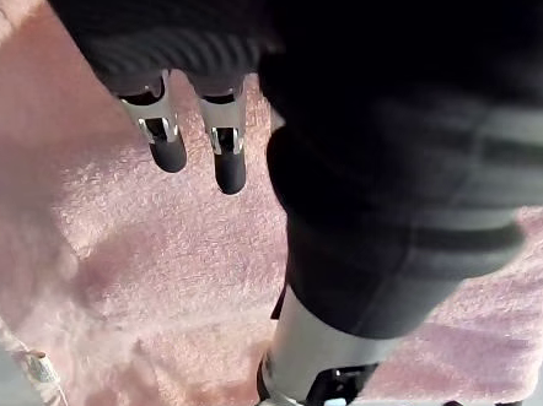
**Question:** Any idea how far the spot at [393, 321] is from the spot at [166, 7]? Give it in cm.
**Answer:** 7.3 cm

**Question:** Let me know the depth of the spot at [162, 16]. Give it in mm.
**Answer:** 78 mm

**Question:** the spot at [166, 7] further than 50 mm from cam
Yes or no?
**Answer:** yes

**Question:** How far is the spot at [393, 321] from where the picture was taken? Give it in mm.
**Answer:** 65 mm

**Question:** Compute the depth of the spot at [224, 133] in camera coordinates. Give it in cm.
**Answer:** 18.2 cm

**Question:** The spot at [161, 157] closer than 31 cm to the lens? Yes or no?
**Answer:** yes

